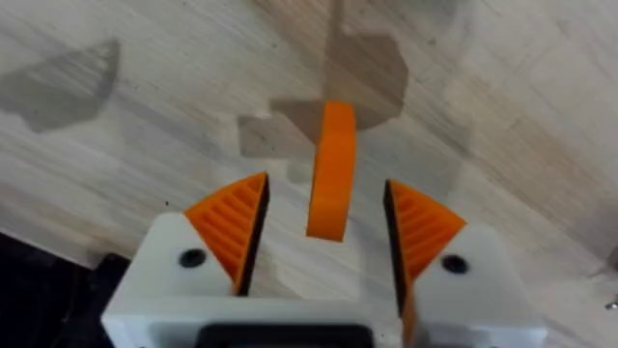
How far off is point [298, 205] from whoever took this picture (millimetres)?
about 288 mm
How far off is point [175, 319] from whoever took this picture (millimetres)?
about 118 mm
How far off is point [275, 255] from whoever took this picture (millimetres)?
about 327 mm
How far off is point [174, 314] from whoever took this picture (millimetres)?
about 119 mm
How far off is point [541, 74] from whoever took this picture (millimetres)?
about 217 mm
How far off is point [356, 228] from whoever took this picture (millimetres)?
about 301 mm
